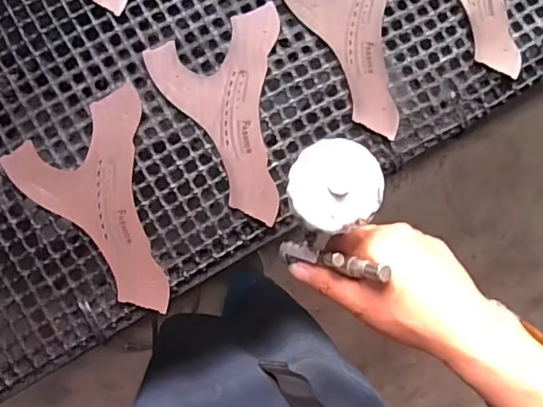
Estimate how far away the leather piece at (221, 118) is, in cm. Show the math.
Edge pixels: (269, 2), (269, 227)
Physical size ≈ 23.7 cm
Apparent size = 227 - 2 = 225 px
Focal length ≈ 510 px
Distance = focal length · physical size / apparent size = 510 · 23.7 / 225 = 53.7 cm
